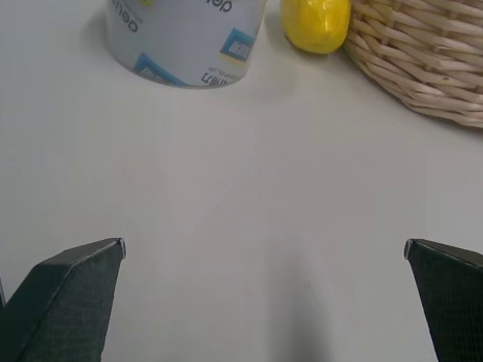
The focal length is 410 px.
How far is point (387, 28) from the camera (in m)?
0.257
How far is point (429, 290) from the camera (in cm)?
9.3
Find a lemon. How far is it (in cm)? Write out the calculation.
Position in the image: (315, 10)
Opposite edges: (279, 9), (350, 15)
Span in pixels = √((350 − 279)² + (15 − 9)²) = 71 px
Real span ≈ 4.9 cm
Depth = focal length × real span ÷ span in pixels = 410 × 4.9 ÷ 71 = 28.3 cm
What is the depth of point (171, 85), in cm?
23.4
